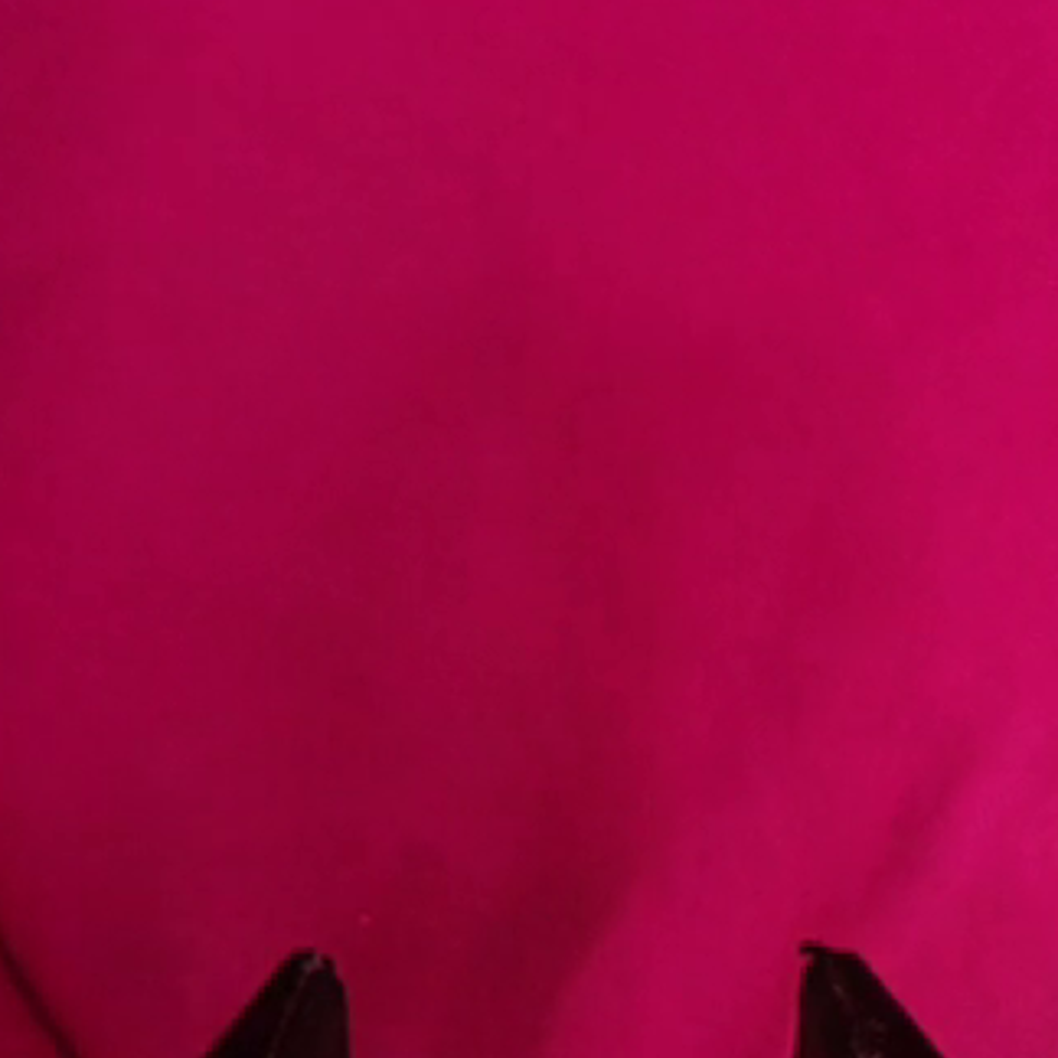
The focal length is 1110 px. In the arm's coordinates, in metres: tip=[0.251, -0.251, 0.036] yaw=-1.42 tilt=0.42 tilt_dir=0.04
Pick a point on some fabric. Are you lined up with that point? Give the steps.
Fabric: at (553, 344)
Going straight down, the gripper lands at: (559, 865)
Error right in the picture ≈ -0.001 m
Error up in the picture ≈ 0.062 m
Picture right, in the arm's axes = (cos(yaw), sin(yaw)) = (cos(-1.42), sin(-1.42)) = (0.150, -0.989)
Picture up, in the arm's axes = (-sin(yaw), cos(yaw)) = (0.989, 0.150)
Move = error right · picture right + error up · picture up = -0.001 · (0.150, -0.989) + 0.062 · (0.989, 0.150) = (0.061, 0.010) m
Goal = tip + move = (0.251, -0.251) + (0.061, 0.010) = (0.312, -0.241) m
Distance to move = √(0.061² + 0.010²) = 0.062 m
Lined up (within 0.02 m)? 0.062 ≥ 0.02, so no
